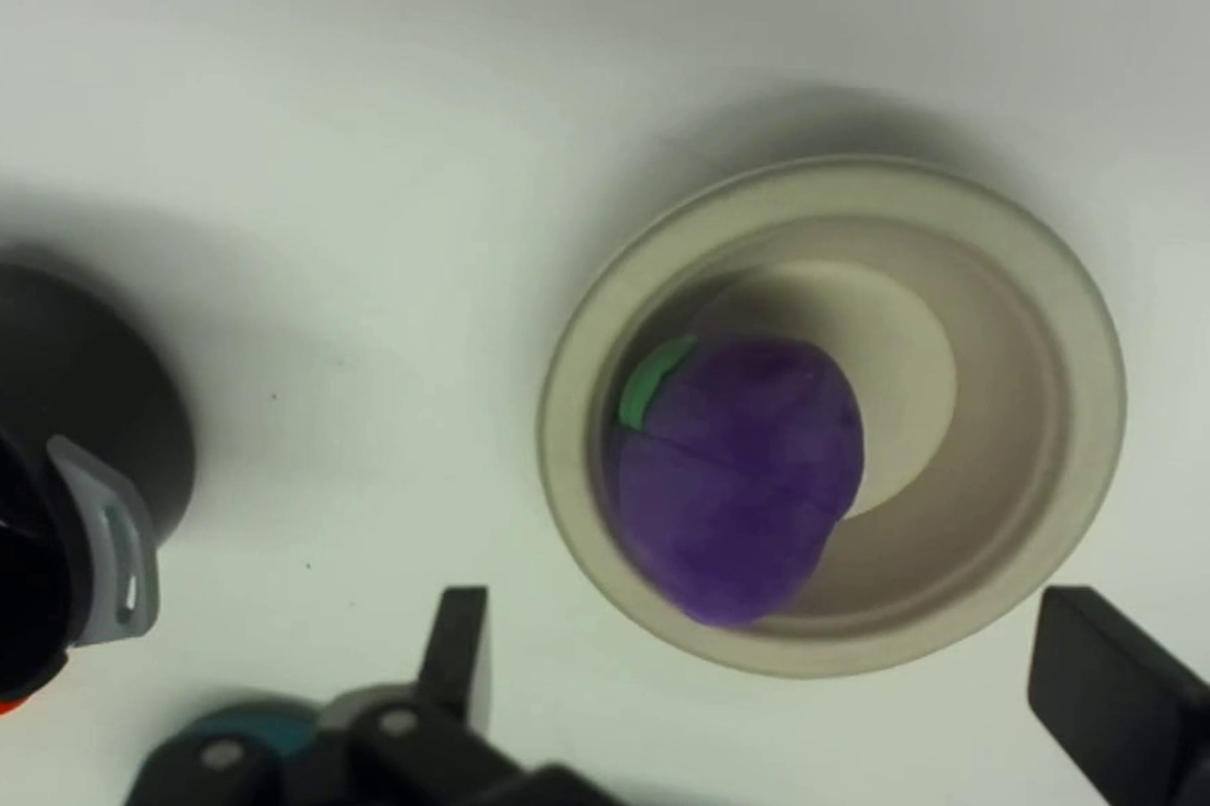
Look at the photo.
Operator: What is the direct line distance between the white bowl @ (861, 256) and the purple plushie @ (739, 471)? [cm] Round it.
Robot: Around 8 cm, point to point.
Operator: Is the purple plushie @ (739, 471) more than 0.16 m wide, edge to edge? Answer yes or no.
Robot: no
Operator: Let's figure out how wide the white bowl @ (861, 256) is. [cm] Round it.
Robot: It's about 16 cm across.
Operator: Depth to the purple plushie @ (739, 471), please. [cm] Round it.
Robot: The depth is 25 cm.
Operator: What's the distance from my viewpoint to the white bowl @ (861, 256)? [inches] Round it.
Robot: The white bowl @ (861, 256) sits about 11 in away.
